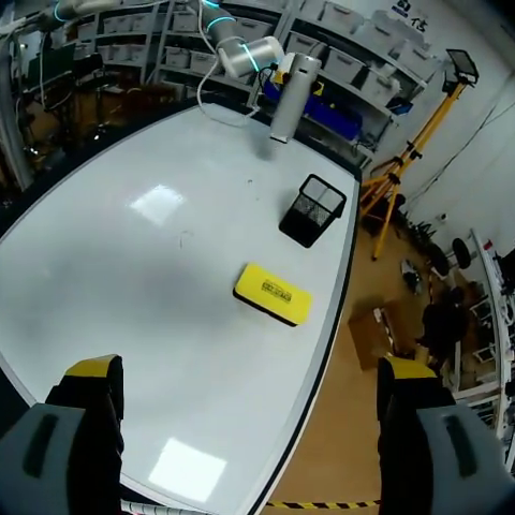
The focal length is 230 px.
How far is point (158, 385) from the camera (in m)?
0.228
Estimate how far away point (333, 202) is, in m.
0.383
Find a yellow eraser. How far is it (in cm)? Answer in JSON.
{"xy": [260, 289], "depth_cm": 31.3}
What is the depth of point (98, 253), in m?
0.286
